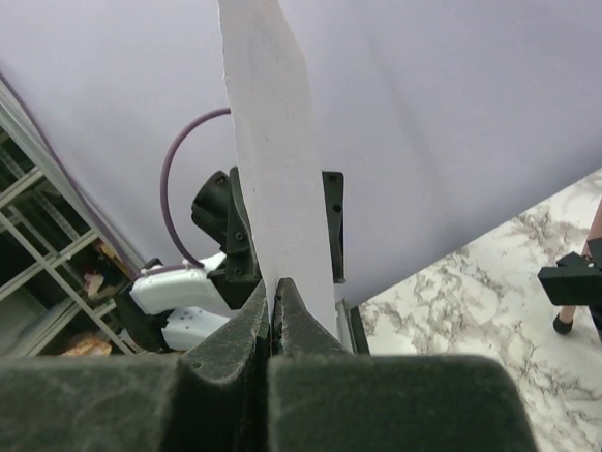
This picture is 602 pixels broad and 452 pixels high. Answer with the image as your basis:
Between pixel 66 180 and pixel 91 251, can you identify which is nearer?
pixel 66 180

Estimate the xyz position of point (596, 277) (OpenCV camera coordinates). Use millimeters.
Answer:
(180, 32, 246)

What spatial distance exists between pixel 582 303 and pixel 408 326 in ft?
1.429

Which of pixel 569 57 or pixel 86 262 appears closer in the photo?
pixel 569 57

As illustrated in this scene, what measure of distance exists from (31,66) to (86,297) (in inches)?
85.84

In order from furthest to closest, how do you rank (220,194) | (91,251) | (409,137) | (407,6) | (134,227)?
1. (91,251)
2. (134,227)
3. (409,137)
4. (407,6)
5. (220,194)

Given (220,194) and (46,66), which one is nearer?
(220,194)

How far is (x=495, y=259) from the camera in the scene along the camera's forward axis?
69.1cm

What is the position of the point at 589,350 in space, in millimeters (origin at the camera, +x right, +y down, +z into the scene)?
(330, 142, 460)

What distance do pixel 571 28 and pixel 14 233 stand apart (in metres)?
2.915

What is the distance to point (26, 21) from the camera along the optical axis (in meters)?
0.685

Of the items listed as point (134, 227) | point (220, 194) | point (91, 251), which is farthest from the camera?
point (91, 251)

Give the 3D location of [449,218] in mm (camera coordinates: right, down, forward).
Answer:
(294, -14, 805)

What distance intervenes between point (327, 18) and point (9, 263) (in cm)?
284.5

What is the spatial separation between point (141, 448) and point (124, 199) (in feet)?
2.745

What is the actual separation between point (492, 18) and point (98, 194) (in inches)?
30.94

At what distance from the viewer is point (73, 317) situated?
2.574m

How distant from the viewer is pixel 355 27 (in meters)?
0.693

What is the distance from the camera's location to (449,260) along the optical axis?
77.1 cm

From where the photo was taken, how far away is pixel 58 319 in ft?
8.042

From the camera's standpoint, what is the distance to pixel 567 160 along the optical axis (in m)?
0.768

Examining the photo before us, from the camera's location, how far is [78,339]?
2546 millimetres

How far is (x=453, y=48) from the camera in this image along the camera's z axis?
2.312 feet
